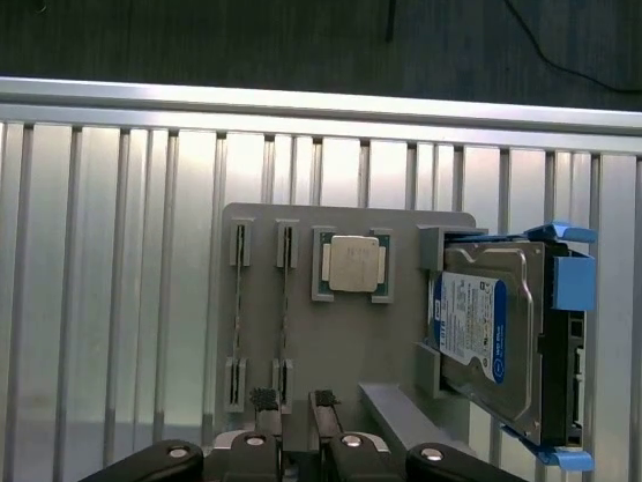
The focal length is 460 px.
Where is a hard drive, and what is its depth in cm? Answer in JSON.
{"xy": [509, 347], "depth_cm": 24.6}
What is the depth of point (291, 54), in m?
1.245
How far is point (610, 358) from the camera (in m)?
0.383
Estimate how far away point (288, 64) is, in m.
1.243
